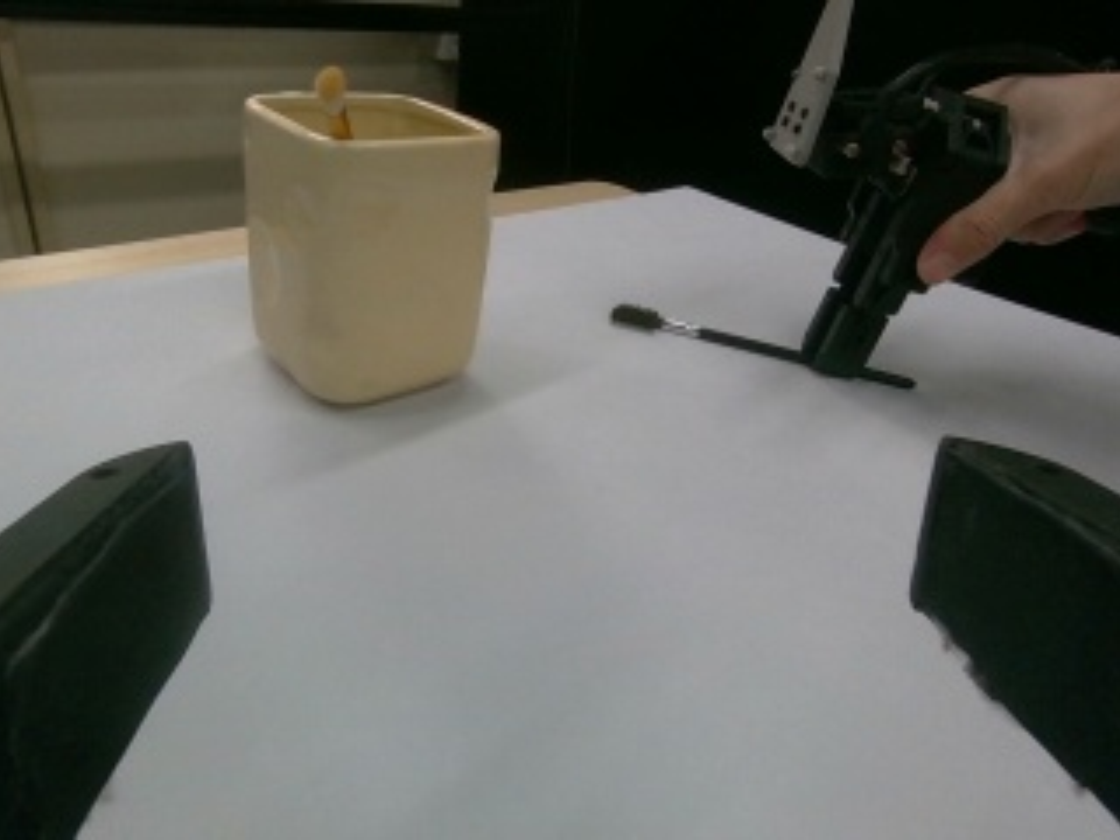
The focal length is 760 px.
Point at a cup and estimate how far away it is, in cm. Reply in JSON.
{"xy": [365, 204], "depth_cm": 26.5}
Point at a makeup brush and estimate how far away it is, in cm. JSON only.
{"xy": [330, 85], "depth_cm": 24.0}
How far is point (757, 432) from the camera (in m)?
0.340
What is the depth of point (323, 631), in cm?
21.8
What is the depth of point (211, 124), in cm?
148.2
